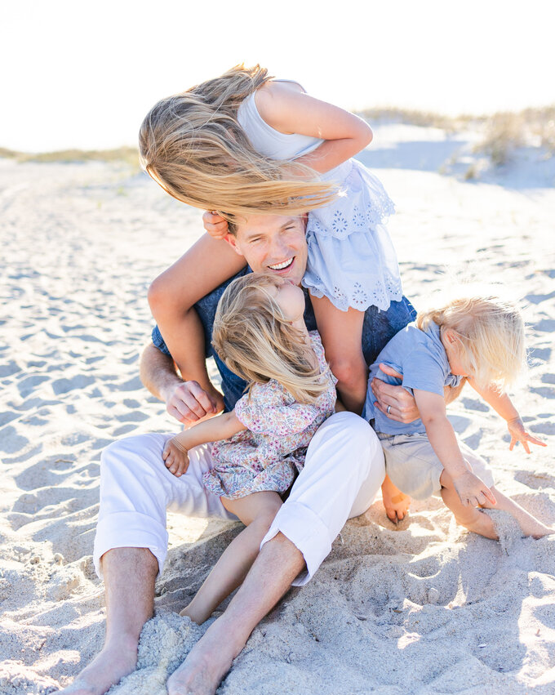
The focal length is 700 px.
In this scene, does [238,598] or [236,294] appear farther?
[236,294]

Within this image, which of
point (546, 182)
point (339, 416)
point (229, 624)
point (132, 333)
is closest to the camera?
point (229, 624)

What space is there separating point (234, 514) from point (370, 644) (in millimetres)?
688

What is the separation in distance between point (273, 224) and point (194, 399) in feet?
2.15

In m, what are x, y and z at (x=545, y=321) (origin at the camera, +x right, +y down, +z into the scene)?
(1.64, -0.16, 4.31)

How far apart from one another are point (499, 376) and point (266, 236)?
3.05 ft

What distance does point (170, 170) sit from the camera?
2.39m

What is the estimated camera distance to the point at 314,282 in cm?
248

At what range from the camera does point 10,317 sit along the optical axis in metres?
5.92

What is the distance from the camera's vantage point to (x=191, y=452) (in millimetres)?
2434

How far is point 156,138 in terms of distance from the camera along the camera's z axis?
2.37 metres

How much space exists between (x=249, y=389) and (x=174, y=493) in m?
0.41

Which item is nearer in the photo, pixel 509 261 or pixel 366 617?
pixel 366 617

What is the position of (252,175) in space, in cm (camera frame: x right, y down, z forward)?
(-8, -55, 227)

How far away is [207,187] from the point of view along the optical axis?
7.55 ft

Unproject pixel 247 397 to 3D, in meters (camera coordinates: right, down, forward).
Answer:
(-0.10, 0.16, 2.28)

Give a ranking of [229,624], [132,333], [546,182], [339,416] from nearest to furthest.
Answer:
[229,624] < [339,416] < [132,333] < [546,182]

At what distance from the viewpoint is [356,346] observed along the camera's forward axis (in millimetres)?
2519

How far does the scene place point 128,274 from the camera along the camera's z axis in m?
7.68

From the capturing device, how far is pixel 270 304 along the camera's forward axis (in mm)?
2194

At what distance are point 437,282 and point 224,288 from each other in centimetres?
314

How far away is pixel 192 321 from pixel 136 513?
0.90m

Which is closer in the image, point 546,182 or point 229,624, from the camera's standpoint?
point 229,624
